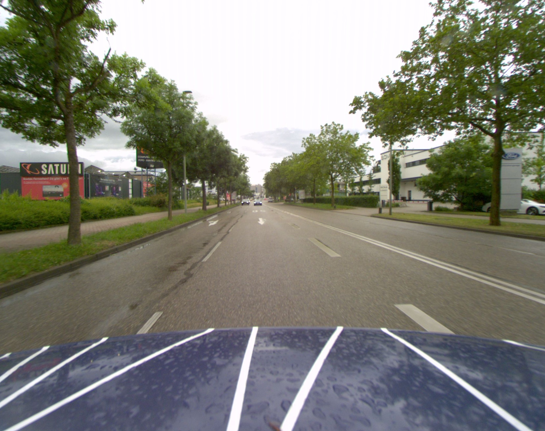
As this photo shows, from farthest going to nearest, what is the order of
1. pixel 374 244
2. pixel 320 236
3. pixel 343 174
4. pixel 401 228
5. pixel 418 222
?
pixel 343 174 > pixel 418 222 > pixel 401 228 > pixel 320 236 > pixel 374 244

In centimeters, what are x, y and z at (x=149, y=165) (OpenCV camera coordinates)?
(-1668, -672, 3224)

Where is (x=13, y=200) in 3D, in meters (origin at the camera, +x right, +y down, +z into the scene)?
(-13.89, -0.78, 12.45)

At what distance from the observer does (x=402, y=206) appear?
34.3 metres

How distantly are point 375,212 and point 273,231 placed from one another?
1790 cm

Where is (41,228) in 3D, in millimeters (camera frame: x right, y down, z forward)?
(-12095, 707, 12325)

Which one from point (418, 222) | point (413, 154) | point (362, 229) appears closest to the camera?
point (362, 229)

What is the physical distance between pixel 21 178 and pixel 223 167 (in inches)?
1053

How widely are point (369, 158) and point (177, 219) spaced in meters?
30.9

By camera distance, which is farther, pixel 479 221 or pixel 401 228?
pixel 479 221

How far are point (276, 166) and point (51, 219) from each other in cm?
5945

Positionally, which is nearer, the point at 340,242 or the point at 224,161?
the point at 340,242

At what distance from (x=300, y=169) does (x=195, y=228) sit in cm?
3024

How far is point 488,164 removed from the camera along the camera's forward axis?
71.0 ft

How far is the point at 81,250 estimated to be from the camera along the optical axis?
282 inches

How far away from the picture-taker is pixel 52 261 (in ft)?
19.9

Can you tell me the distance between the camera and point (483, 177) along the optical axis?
21386 mm

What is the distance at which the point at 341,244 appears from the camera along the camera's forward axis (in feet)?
29.5

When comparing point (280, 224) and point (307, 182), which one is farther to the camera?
point (307, 182)

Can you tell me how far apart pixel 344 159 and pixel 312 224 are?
22.8 m

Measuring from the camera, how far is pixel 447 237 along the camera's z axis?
11.1 metres

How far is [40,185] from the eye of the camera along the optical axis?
94.3ft

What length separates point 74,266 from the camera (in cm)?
623
